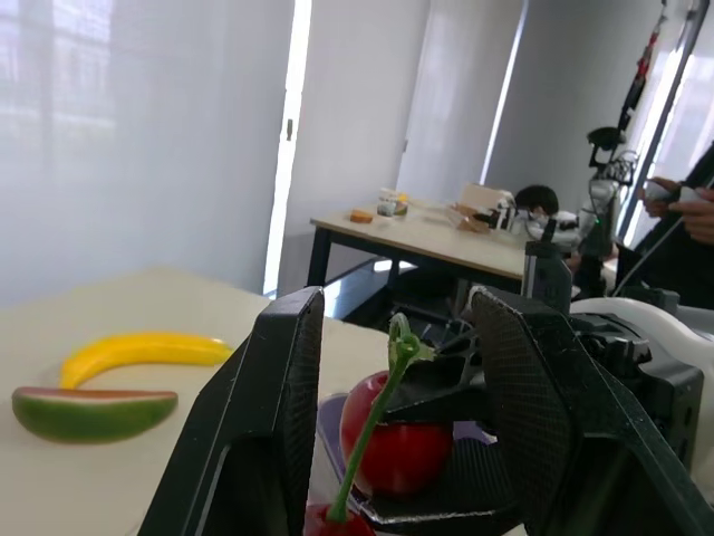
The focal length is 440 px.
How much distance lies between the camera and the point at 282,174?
1338mm

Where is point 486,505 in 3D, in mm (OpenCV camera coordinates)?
(32, 59, 107)

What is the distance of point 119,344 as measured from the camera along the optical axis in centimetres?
48.9

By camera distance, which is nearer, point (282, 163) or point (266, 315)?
point (266, 315)

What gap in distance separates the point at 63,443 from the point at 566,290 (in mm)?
425

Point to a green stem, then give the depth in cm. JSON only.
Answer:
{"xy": [373, 419], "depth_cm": 9.9}

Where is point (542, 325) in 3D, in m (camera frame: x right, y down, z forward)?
(0.031, 0.010, 0.074)

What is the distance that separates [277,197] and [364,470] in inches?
50.74

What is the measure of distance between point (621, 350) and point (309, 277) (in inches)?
50.10

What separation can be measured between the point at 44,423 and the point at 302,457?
41.6cm

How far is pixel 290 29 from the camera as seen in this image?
3.964 ft

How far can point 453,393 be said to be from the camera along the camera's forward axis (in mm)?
110

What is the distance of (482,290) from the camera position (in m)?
0.102

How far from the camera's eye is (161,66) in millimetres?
845

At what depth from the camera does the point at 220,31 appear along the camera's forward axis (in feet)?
3.169

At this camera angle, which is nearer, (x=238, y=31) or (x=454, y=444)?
(x=454, y=444)

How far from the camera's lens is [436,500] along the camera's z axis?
105mm

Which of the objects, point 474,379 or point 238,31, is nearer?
point 474,379
